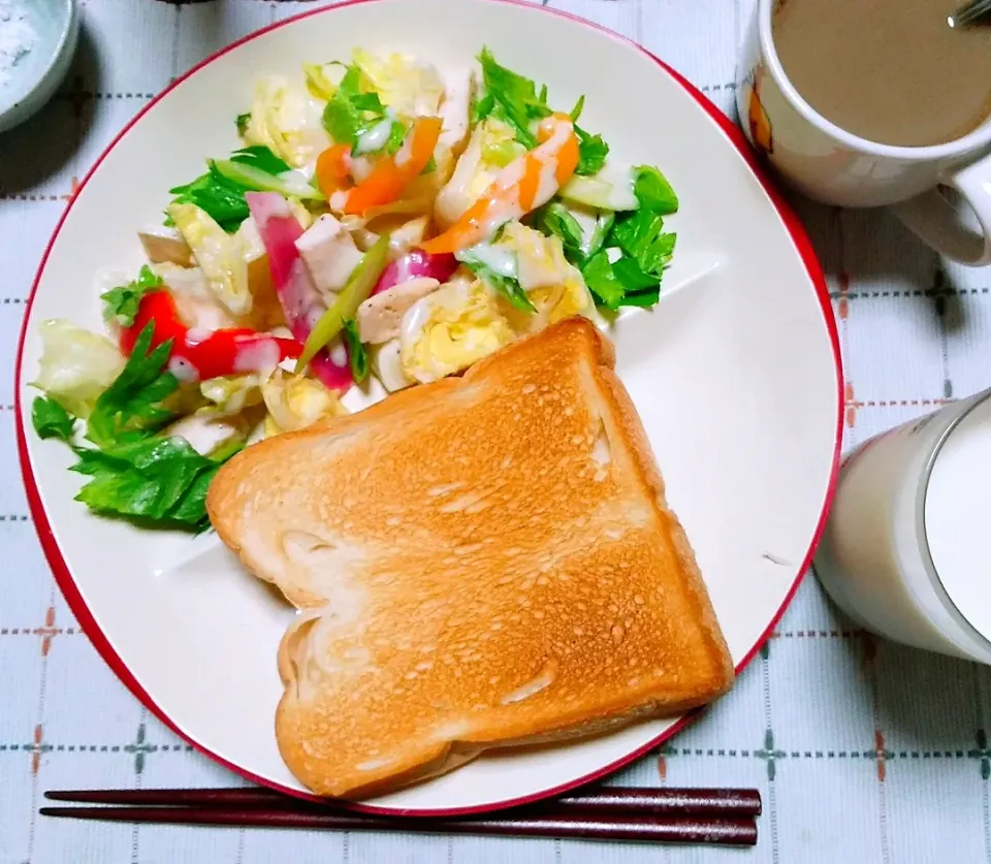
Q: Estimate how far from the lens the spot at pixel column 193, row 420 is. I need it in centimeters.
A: 43.5
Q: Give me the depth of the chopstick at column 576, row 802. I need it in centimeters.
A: 43.1
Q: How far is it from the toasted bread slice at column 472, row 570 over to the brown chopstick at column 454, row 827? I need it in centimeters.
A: 8.1
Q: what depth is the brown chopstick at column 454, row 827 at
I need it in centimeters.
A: 43.1
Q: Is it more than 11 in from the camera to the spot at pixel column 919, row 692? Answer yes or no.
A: Yes
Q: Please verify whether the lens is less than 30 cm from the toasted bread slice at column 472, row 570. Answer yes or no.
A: No
